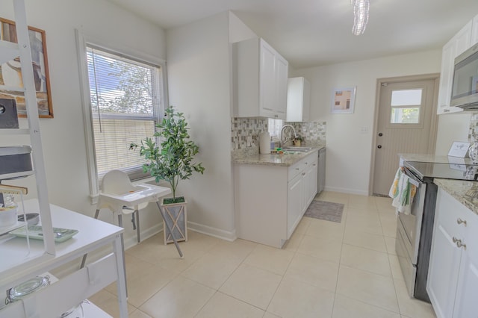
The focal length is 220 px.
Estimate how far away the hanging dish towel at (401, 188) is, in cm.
169.4
